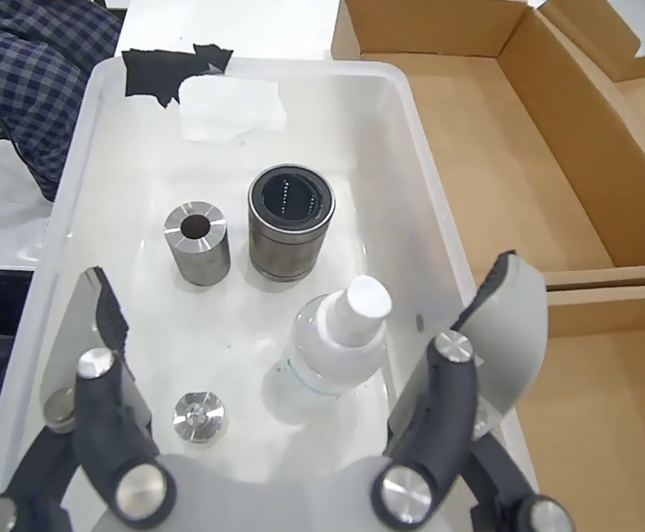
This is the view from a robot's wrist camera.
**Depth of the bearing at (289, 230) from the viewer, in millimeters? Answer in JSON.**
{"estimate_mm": 196}

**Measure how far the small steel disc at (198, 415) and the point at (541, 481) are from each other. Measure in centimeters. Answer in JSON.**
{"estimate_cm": 21.4}

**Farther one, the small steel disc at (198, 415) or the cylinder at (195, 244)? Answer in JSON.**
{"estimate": "cylinder"}

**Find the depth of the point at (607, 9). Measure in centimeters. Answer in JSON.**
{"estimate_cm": 39.1}

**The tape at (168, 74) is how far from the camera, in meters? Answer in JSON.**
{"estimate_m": 0.209}

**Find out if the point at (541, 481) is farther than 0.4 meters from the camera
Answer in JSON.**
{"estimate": false}

